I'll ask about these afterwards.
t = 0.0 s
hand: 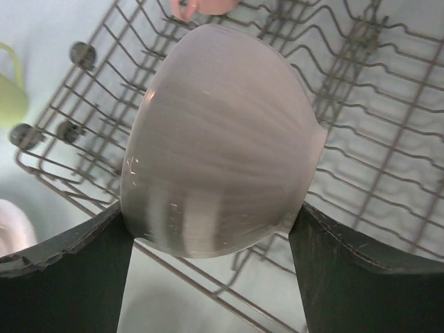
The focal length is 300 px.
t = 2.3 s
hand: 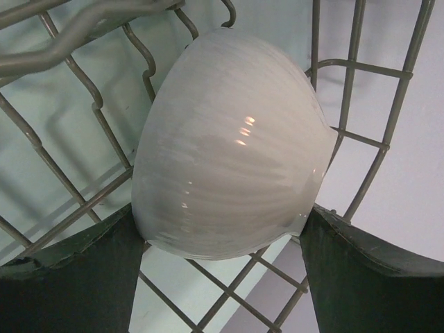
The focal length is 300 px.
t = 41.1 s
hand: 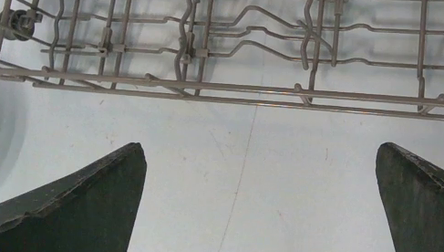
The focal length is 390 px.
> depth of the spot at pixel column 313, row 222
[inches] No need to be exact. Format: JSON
{"value_in": 13}
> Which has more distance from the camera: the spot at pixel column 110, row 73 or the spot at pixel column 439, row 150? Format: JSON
{"value": "spot at pixel column 110, row 73"}
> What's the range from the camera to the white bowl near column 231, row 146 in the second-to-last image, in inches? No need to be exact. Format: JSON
{"value_in": 4}
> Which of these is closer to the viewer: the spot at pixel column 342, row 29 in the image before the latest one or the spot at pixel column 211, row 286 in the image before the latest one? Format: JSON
{"value": "spot at pixel column 342, row 29 in the image before the latest one"}
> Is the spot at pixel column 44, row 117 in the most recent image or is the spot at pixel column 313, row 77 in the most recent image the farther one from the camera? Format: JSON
{"value": "spot at pixel column 44, row 117 in the most recent image"}
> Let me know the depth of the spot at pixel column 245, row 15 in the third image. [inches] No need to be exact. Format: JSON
{"value_in": 14}
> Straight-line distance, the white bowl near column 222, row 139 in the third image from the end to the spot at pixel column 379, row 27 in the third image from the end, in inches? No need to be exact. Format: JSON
{"value_in": 15}
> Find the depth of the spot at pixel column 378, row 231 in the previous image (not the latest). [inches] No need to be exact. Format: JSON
{"value_in": 15}
